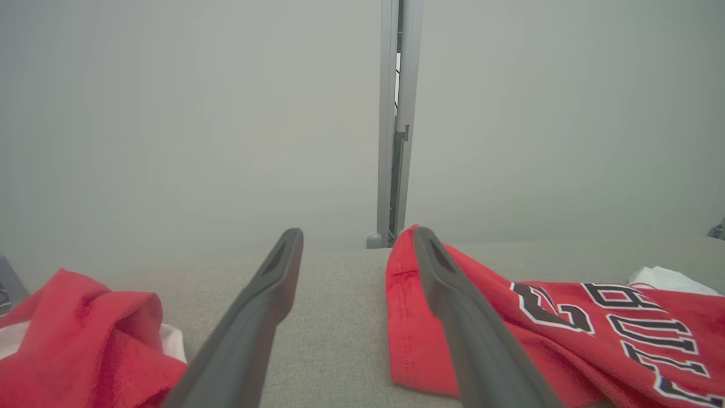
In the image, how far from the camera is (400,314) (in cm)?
24.7

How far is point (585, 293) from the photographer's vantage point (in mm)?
265

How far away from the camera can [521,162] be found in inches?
25.64

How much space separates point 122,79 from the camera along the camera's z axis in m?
0.511

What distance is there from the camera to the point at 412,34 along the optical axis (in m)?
0.526

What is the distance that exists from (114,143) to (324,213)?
0.461 metres

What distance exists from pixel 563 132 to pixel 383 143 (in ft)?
1.358

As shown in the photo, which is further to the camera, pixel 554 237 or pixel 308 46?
pixel 554 237

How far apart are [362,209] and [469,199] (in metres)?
0.265

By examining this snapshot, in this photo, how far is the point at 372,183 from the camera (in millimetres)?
646

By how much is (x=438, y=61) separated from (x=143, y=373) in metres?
0.626

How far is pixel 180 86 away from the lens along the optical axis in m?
0.527

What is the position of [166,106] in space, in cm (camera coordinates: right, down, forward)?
(-38.6, -21.5, 54.0)

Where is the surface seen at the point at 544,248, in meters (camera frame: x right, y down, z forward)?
(0.271, 0.049, 0.411)

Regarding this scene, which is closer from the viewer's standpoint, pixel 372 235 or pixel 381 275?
pixel 381 275

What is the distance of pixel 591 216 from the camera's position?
72.6 centimetres

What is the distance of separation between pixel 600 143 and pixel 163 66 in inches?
37.27

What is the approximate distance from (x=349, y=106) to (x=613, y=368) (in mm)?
543

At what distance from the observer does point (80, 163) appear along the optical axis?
573 millimetres

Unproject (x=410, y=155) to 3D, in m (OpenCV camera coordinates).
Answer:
(0.110, -0.136, 0.631)

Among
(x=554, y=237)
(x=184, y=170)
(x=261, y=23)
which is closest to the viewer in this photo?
(x=261, y=23)

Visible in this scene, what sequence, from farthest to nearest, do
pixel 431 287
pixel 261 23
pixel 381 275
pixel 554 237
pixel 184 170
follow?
1. pixel 554 237
2. pixel 184 170
3. pixel 261 23
4. pixel 381 275
5. pixel 431 287
